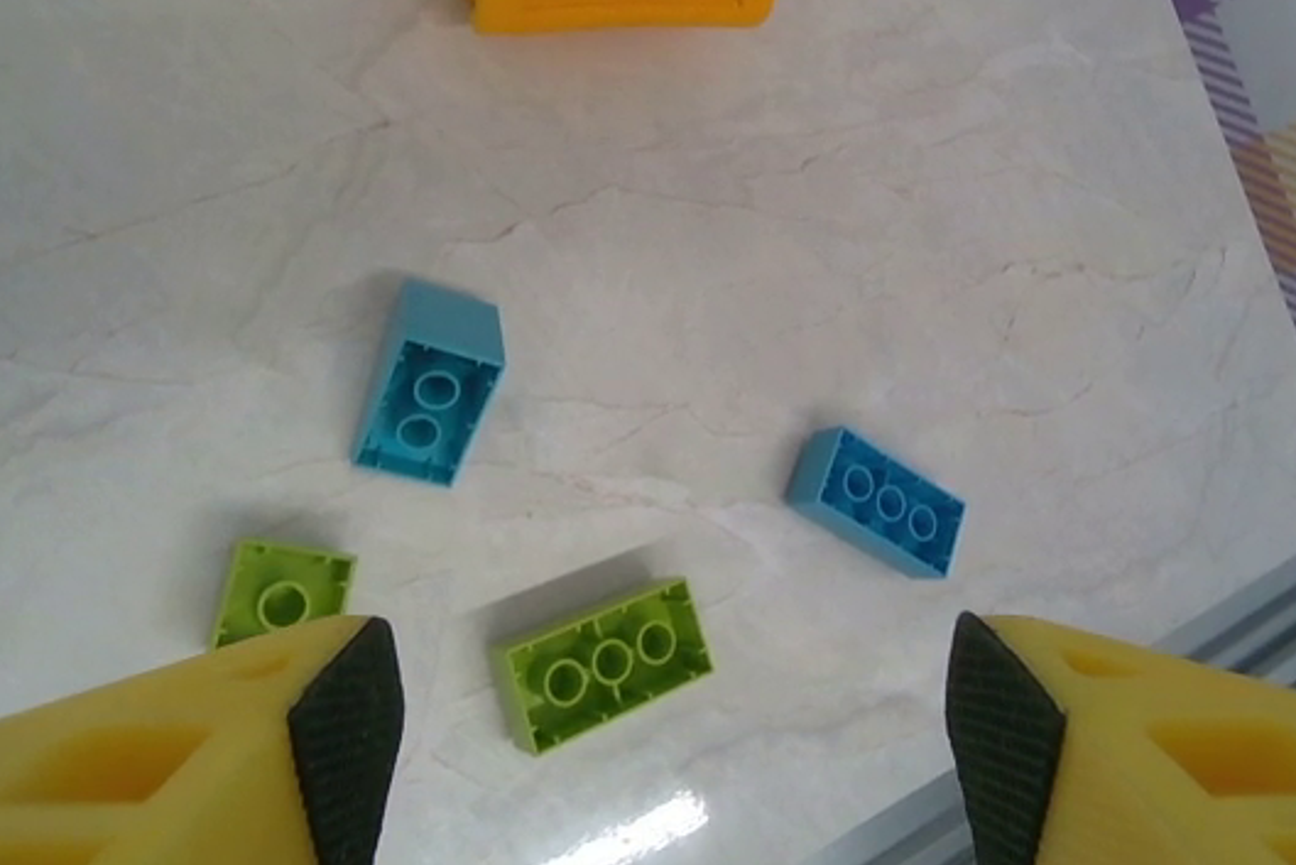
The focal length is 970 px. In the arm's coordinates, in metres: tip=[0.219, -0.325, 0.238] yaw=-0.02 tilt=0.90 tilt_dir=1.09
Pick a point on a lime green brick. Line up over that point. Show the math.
Lime green brick: pixel (611, 660)
Going straight down, the gripper lands at: (303, 641)
Gap right in the picture ≈ 0.090 m
Gap up in the picture ≈ -0.006 m
Picture right, in the arm's axes = (cos(yaw), sin(yaw)) = (cos(-0.02), sin(-0.02)) = (1.000, -0.020)
Picture up, in the arm's axes = (-sin(yaw), cos(yaw)) = (0.020, 1.000)
Move = gap right × picture right + gap up × picture up = 0.090 × (1.000, -0.020) + (-0.006) × (0.020, 1.000) = (0.090, -0.008) m
Target = tip + move = (0.219, -0.325) + (0.090, -0.008) = (0.309, -0.333) m
Distance to move = √(0.090² + (-0.008)²) = 0.090 m
Already lined up (within 0.02 m)? 0.090 ≥ 0.02, so no
